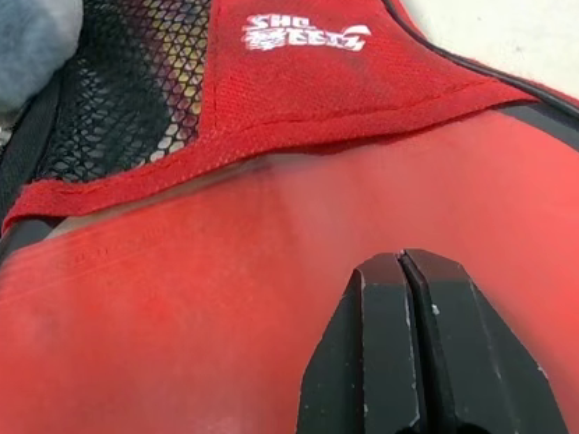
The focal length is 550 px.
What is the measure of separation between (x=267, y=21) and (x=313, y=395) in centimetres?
11.2

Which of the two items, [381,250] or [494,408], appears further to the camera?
[381,250]

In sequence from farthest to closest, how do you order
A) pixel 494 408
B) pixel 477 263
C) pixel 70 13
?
pixel 70 13
pixel 477 263
pixel 494 408

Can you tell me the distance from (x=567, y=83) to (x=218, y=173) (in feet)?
0.36

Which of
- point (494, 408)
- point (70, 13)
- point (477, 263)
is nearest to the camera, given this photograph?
point (494, 408)

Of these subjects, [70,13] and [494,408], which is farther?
[70,13]

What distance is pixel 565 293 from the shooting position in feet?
0.33

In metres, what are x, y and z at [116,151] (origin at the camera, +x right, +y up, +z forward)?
(-0.041, 0.016, 0.137)

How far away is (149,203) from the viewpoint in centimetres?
12.6

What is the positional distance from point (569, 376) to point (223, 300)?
0.210 feet

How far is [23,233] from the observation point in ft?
0.41

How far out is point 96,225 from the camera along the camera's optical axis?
0.12 metres

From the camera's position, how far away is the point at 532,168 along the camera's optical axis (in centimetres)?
12.0

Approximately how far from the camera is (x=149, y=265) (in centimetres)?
11.6

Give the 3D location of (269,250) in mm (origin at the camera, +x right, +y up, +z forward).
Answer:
(-4, -7, 114)

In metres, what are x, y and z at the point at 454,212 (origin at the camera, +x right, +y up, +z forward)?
(0.035, 0.001, 0.115)

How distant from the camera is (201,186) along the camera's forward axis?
0.13 m

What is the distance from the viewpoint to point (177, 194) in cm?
12.6

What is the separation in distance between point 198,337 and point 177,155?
0.152ft

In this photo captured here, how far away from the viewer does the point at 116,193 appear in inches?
5.05

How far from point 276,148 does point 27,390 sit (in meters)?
0.07
